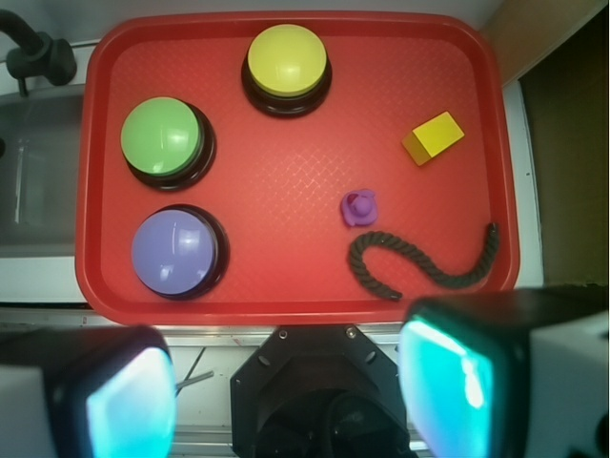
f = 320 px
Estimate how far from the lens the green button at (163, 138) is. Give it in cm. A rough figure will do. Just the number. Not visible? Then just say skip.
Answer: 27
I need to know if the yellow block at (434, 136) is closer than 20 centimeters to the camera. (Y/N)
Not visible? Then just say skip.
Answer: N
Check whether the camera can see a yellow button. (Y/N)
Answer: Y
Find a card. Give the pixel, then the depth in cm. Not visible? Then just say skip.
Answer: skip
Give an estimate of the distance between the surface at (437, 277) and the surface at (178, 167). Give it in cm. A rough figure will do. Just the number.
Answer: 25
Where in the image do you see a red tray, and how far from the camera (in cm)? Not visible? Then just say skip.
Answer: (287, 297), 29 centimeters
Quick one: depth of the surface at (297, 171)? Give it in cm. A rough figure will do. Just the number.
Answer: 30
